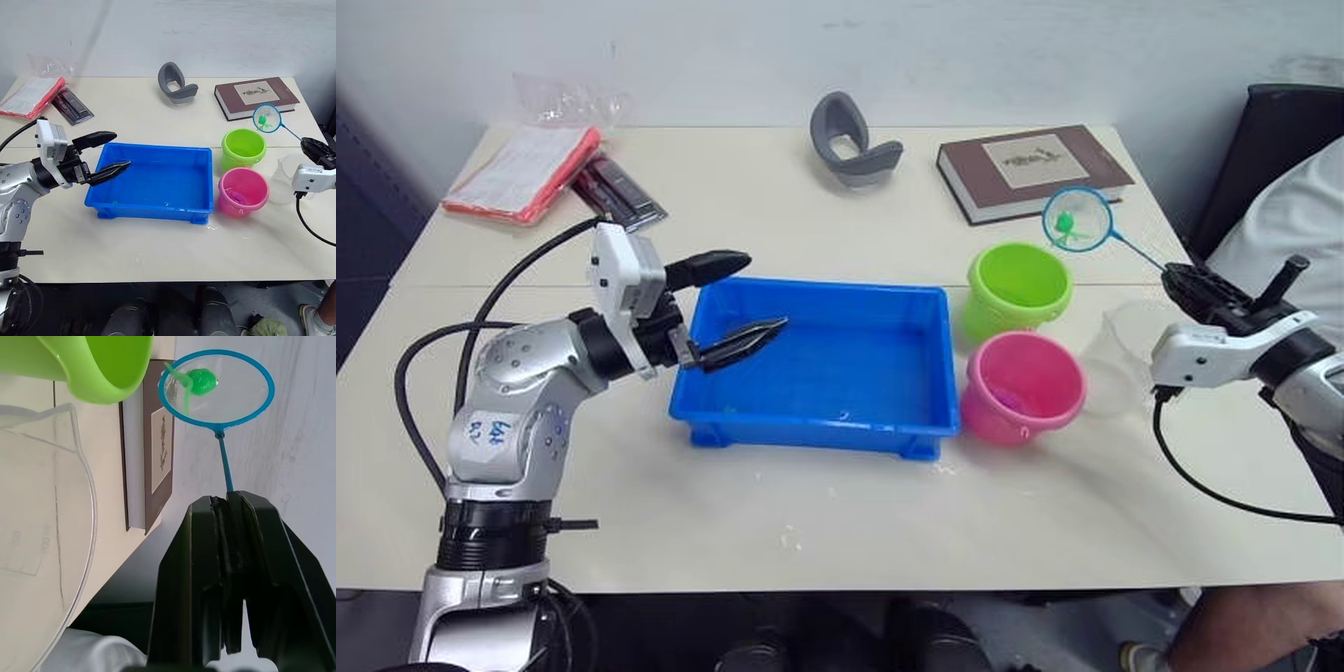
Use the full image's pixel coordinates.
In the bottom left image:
Q1. Find the distance between the small green fish seen at (201, 383) and the camera. Tell me briefly.
A1. 17.5 cm or so.

Q2. The point at (322, 575) vs the point at (200, 453): is the first one nearer the camera? (yes/no)
A2. Yes

Q3. Let me know the depth of the point at (306, 445). Tell me briefly.
A3. That's 59.6 cm.

Q4. Say the depth of the point at (253, 502). Tell me briefly.
A4. Maybe 7.5 cm.

Q5. delta depth the point at (285, 448) vs the point at (223, 539)? Tell me briefly.
A5. Something like 54.4 cm.

Q6. How far away from the viewer does the point at (126, 424) sit? Tell me briefly.
A6. 43.1 cm from the camera.

Q7. If I drew a straight line from the point at (126, 424) to the point at (306, 445), how long would it be? Tell me briefly.
A7. Roughly 41.5 cm.

